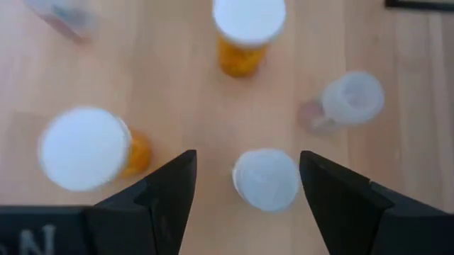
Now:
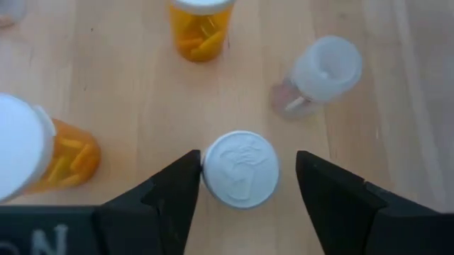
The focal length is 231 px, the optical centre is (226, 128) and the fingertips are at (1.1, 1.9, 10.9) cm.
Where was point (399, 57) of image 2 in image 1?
[427, 81]
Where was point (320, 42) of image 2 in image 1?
[348, 77]
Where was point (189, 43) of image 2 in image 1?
[230, 63]
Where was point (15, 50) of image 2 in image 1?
[89, 63]
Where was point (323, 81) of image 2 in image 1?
[347, 111]
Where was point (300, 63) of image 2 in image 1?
[328, 92]
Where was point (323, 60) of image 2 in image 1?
[348, 94]
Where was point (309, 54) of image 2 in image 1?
[337, 86]
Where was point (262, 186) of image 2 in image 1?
[284, 193]
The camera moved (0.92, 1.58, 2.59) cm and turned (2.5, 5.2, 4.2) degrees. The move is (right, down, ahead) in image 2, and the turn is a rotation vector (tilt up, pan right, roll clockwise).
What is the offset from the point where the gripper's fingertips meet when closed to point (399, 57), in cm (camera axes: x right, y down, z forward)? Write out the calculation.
Match in image 1: (427, 81)
Lens distortion: small
Corrected for the turn = (427, 81) rotated by (-2.5, -5.2, -4.2) degrees = (388, 82)
Disparity in y = 82 - 57 = 25 px
Pixels from centre = 82 - 128 = -46 px
Depth = (focal length * move down - pixels from centre * move ahead) / disparity = (231 * 1.58 - (-46) * 2.59) / 25 = (364.98 - (-119.14)) / 25 = 484.12 / 25 = 19.4 cm
Right of the camera ≈ 14.7 cm
Down from the camera ≈ -6.1 cm
Offset = (right, down, depth) - fingertips = (14.7, -6.1, 19.4) - (1.1, 1.9, 10.9) = (13.6, -8.0, 8.5) cm
Would closing now pinch that exact spot? no
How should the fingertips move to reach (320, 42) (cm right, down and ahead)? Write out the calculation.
Match in image 1: (348, 77)
Lens distortion: small
Corrected for the turn = (348, 77) rotated by (-2.5, -5.2, -4.2) degrees = (318, 82)
Disparity in y = 82 - 42 = 40 px
Pixels from centre = 82 - 128 = -46 px
Depth = (focal length * move down - pixels from centre * move ahead) / disparity = (231 * 1.58 - (-46) * 2.59) / 40 = (364.98 - (-119.14)) / 40 = 484.12 / 40 = 12.1 cm
Right of the camera = (x - centre x) * depth / focal length = (320 - 226) * 12.1 / 231 = 4.9 cm
Down from the camera = (y - centre y) * depth / focal length = (42 - 128) * 12.1 / 231 = -4.5 cm
Offset = (right, down, depth) - fingertips = (4.9, -4.5, 12.1) - (1.1, 1.9, 10.9) = (3.8, -6.4, 1.2) cm
Would closing now pinch that exact spot? no
